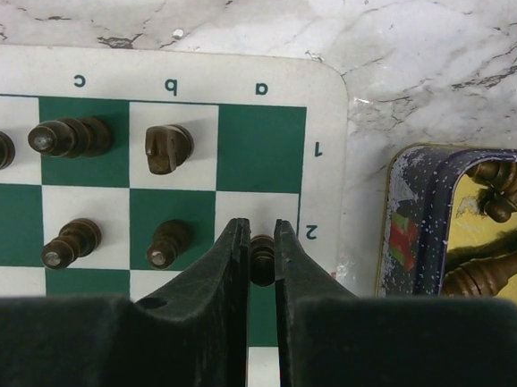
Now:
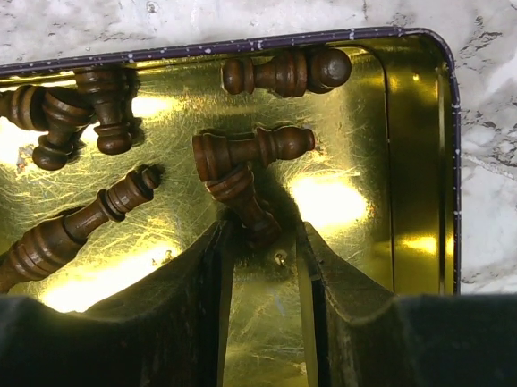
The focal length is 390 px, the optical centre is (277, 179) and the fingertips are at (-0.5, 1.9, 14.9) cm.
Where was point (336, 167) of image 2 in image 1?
out of view
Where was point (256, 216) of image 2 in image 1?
out of view
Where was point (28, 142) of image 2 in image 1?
[468, 194]
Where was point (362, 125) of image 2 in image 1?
out of view
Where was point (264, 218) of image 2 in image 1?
out of view
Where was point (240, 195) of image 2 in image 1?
out of view
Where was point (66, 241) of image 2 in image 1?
[504, 280]
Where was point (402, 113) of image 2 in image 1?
out of view
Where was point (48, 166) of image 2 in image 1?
[502, 218]
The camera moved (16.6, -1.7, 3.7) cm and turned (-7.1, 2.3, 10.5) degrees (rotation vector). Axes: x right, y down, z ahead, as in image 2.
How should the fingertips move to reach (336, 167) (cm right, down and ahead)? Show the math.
Same point in image 1: out of view, so can't triangulate
Depth ≈ 15.3 cm
Right of the camera = (x - centre x) · depth / focal length = (336 - 277) · 15.3 / 390 = 2.3 cm
Down from the camera = (y - centre y) · depth / focal length = (167 - 179) · 15.3 / 390 = -0.5 cm
Offset = (right, down, depth) - fingertips = (2.3, -0.5, 15.3) - (-0.5, 1.9, 14.9) = (2.8, -2.4, 0.4) cm
Would the fingertips close on that exact spot? no
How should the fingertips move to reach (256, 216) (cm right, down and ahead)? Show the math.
Same point in image 1: out of view, so can't triangulate
Depth ≈ 14.5 cm
Right of the camera = (x - centre x) · depth / focal length = (256 - 277) · 14.5 / 390 = -0.8 cm
Down from the camera = (y - centre y) · depth / focal length = (216 - 179) · 14.5 / 390 = 1.4 cm
Offset = (right, down, depth) - fingertips = (-0.8, 1.4, 14.5) - (-0.5, 1.9, 14.9) = (-0.3, -0.5, -0.4) cm
Would the fingertips close on that exact spot? yes
